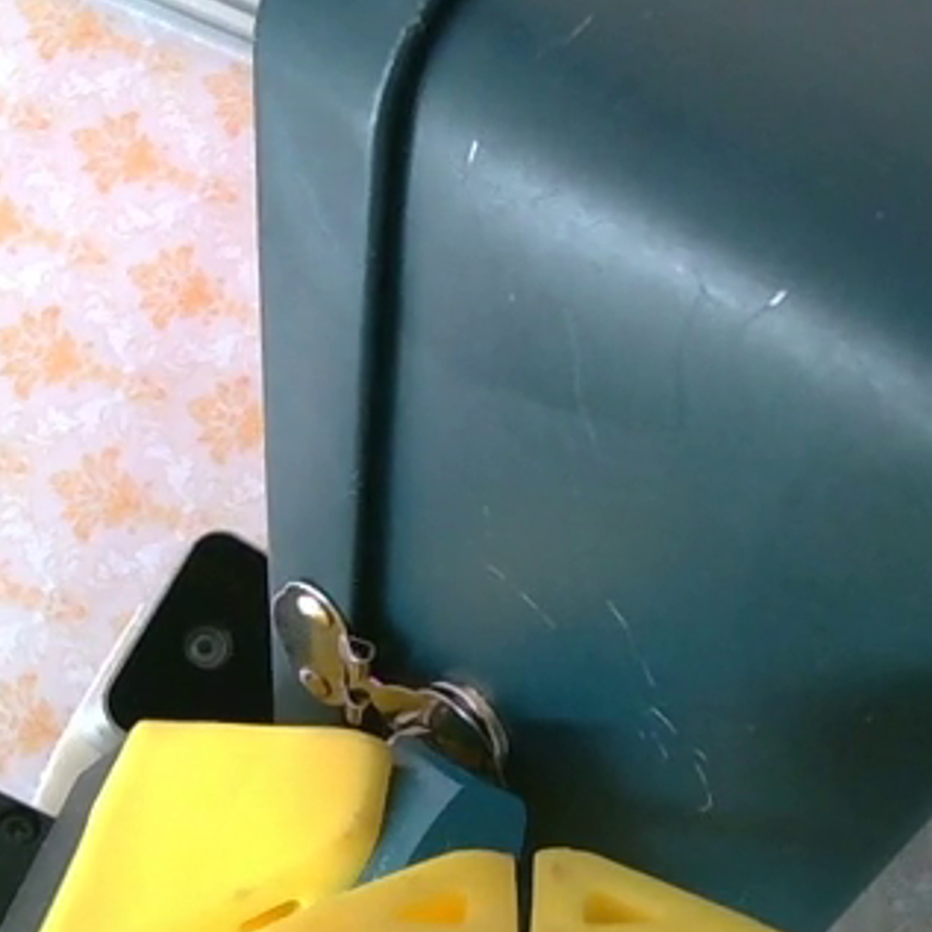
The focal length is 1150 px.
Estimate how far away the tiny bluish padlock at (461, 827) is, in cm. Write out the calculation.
Real size ≈ 1.4 cm
Opposite edges: (389, 811), (524, 842)
Size in the image = √((524 - 389)² + (842 - 811)²) = 139 px
Depth = focal length × real size / size in the image = 1150 × 1.4 / 139 = 11.6 cm
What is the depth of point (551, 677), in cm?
11.4
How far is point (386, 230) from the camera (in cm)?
8.6
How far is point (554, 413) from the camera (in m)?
0.09
